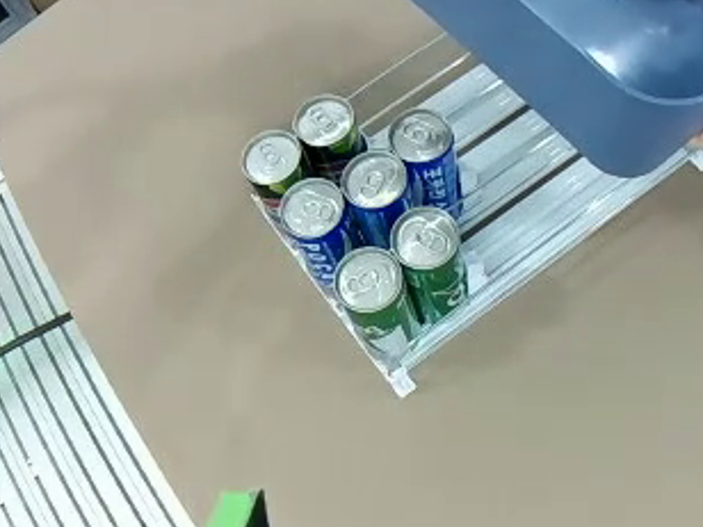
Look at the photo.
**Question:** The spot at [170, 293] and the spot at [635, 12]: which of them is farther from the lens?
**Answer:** My answer is the spot at [170, 293].

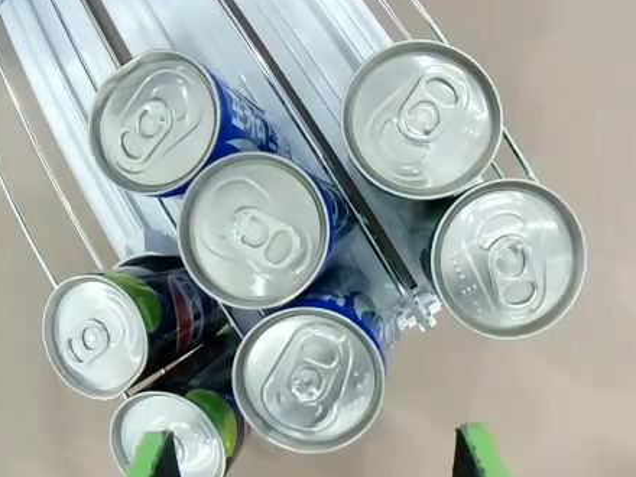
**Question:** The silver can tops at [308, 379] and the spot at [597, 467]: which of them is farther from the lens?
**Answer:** My answer is the spot at [597, 467].

